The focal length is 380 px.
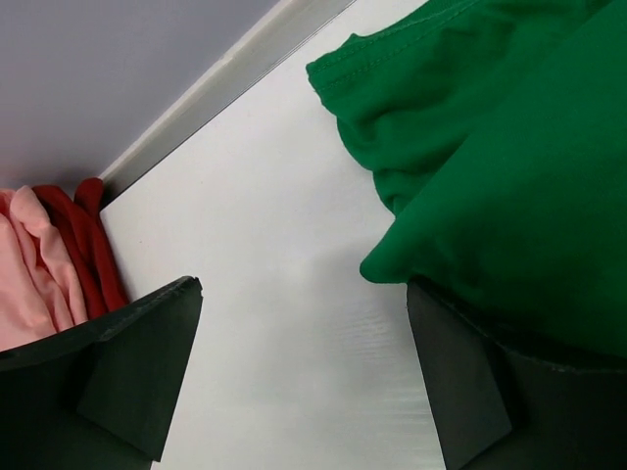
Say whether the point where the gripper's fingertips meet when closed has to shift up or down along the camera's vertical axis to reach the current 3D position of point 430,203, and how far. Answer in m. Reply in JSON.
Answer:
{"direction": "up", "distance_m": 0.028}

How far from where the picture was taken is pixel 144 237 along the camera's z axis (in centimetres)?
30.0

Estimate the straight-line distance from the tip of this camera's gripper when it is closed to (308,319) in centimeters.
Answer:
5.1

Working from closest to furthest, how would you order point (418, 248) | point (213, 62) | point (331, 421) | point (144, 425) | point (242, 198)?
point (144, 425), point (418, 248), point (331, 421), point (242, 198), point (213, 62)

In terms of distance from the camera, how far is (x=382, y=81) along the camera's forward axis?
0.474 feet

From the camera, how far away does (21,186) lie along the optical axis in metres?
0.365

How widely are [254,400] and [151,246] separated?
0.147 metres

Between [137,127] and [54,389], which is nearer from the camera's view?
[54,389]

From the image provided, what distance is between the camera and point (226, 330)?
234 millimetres

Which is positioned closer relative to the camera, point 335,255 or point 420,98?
point 420,98

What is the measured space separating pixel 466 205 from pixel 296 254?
10.7cm

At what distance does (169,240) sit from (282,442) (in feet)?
0.516

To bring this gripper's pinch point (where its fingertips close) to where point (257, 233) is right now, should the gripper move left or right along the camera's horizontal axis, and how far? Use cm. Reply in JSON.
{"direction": "left", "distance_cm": 2.8}

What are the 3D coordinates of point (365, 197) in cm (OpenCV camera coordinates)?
(2.3, -2.0, 17.5)

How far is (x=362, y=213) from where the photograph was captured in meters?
0.176

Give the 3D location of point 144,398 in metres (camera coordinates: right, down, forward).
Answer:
(-0.048, 0.044, 0.106)

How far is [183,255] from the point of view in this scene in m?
0.265

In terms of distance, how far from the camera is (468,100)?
135 mm

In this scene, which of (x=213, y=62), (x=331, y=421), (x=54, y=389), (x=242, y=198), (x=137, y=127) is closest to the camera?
(x=54, y=389)

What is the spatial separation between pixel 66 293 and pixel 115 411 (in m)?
0.266

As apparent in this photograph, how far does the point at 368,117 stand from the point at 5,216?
0.350m

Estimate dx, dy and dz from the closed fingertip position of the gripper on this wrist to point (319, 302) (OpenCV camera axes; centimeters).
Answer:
(0.8, 1.4, 4.0)

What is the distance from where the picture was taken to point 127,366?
0.097 meters

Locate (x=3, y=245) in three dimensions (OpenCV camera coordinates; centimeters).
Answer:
(-26.8, 0.4, 32.5)

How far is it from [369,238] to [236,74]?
15.0cm

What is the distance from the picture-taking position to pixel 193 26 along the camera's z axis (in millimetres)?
236

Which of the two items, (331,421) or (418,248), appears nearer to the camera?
(418,248)
